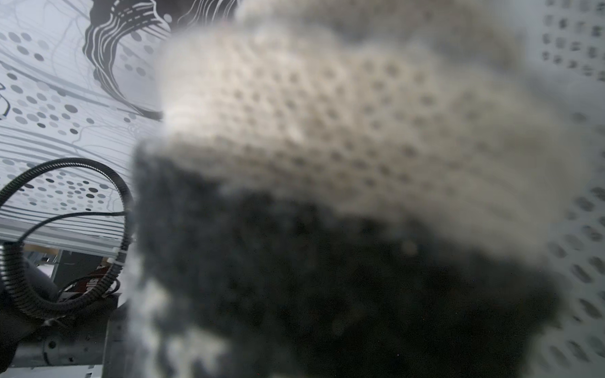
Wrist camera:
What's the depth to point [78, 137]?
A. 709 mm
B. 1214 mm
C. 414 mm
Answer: C
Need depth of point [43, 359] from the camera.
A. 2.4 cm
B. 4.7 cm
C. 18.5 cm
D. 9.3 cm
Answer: C
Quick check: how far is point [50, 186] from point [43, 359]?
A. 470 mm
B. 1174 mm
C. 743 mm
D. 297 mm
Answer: A
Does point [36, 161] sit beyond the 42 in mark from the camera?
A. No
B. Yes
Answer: A
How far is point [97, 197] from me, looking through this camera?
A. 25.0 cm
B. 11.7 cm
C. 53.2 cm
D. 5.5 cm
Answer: C
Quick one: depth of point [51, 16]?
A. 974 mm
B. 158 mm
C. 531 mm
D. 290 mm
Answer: D
